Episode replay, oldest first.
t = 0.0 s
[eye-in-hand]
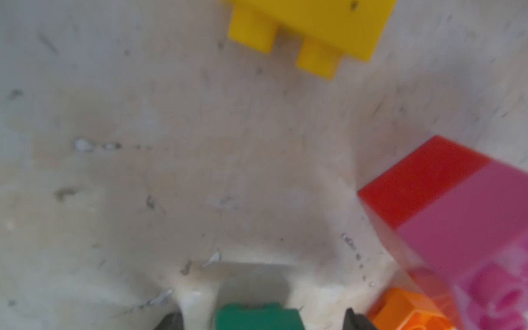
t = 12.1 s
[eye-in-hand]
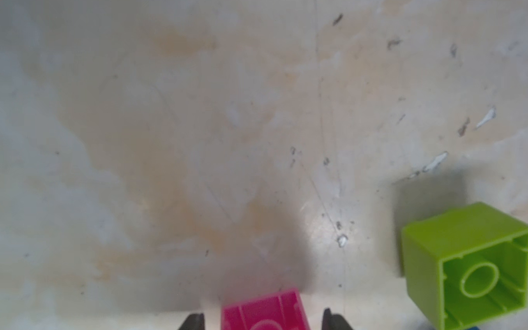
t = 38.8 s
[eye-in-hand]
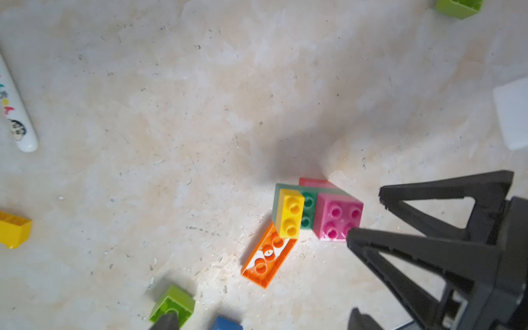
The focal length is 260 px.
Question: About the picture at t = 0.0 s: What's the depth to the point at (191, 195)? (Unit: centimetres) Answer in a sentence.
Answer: It's about 7.1 centimetres away.

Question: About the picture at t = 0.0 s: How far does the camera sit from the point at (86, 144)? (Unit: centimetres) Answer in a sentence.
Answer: That's 5.9 centimetres.

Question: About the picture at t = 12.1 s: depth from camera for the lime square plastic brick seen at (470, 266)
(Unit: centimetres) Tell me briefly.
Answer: Close to 8.4 centimetres.

